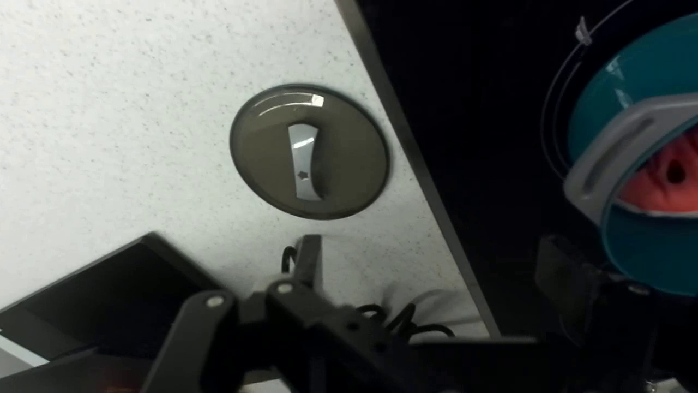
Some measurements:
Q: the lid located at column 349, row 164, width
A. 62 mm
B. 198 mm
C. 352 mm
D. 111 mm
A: D
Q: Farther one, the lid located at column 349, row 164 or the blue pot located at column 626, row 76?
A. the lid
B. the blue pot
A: A
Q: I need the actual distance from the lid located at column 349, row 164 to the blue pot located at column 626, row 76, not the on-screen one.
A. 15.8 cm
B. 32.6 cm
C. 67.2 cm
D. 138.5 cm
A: A
